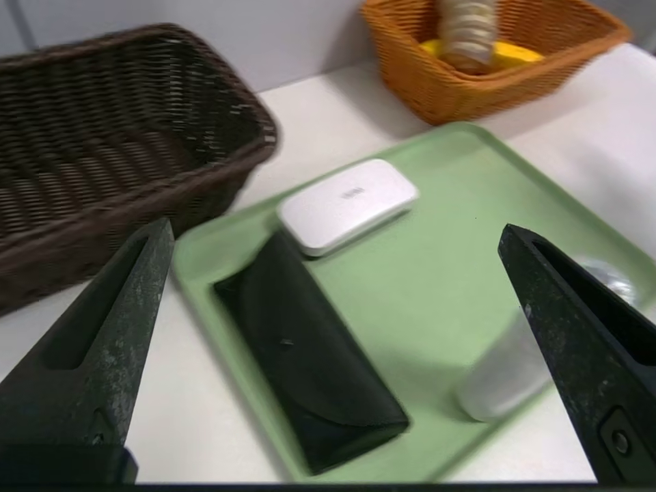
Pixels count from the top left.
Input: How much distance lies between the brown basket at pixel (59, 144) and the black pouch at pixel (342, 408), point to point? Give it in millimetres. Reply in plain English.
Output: As the crow flies, the brown basket at pixel (59, 144) to the black pouch at pixel (342, 408) is 348 millimetres.
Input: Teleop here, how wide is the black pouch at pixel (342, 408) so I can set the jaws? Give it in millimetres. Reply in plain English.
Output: Measured across, the black pouch at pixel (342, 408) comes to 64 millimetres.
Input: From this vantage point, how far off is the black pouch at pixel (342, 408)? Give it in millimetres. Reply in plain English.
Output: The distance from the camera to the black pouch at pixel (342, 408) is 280 millimetres.
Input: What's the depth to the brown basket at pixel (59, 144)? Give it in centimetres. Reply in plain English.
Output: The brown basket at pixel (59, 144) lies at roughly 41.0 centimetres from the camera.
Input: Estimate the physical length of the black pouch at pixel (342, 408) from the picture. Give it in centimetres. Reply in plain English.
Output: The actual length of the black pouch at pixel (342, 408) is close to 15.4 centimetres.
